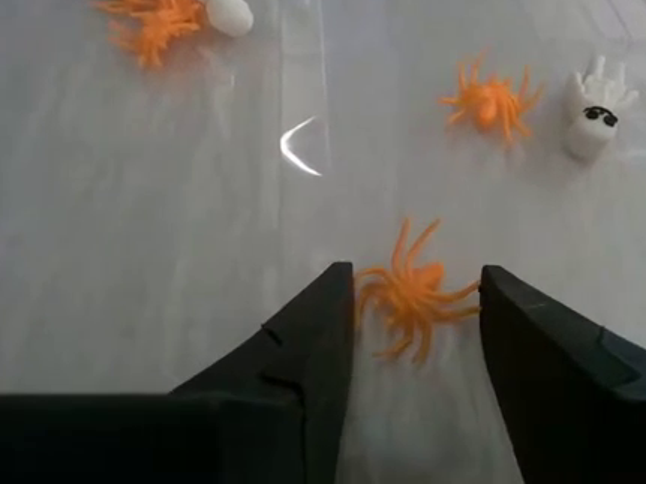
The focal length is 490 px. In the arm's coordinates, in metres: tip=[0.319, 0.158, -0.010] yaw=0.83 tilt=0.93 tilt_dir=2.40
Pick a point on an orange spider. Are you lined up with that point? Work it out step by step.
Orange spider: pixel (414, 301)
Where the gripper would land, going straight down: (426, 298)
Gap right in the picture ≈ -0.003 m
Gap up in the picture ≈ -0.001 m
Picture right, in the arm's axes = (cos(yaw), sin(yaw)) = (cos(0.83), sin(0.83)) = (0.675, 0.738)
Picture up, in the arm's axes = (-sin(yaw), cos(yaw)) = (-0.738, 0.675)
Move = gap right · picture right + gap up · picture up = -0.003 · (0.675, 0.738) + (-0.001) · (-0.738, 0.675) = (-0.001, -0.003) m
Target = tip + move = (0.319, 0.158) + (-0.001, -0.003) = (0.318, 0.155) m
Distance to move = √((-0.001)² + (-0.003)²) = 0.003 m
Lined up (within 0.02 m)? 0.003 < 0.02, so yes
